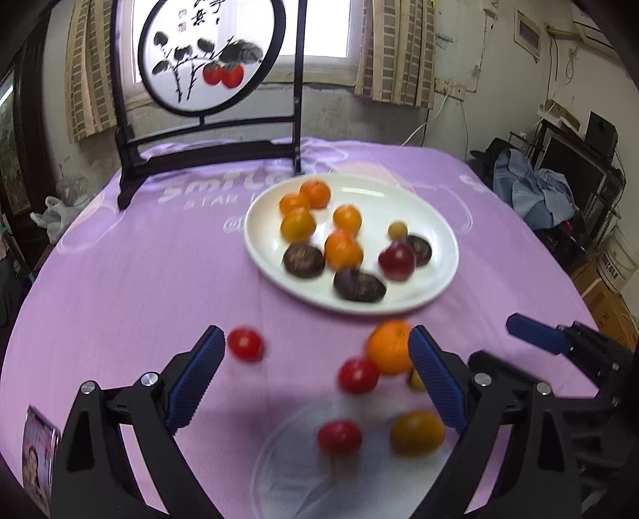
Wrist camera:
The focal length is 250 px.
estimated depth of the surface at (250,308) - 226 millimeters.
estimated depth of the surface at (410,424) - 130 millimeters.
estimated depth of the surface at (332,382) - 181 millimeters.
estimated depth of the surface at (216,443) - 136 millimeters.
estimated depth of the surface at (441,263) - 257 millimeters.
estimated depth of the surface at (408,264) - 231 millimeters.
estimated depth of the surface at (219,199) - 345 millimeters.
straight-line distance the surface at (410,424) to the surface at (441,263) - 186 millimeters.
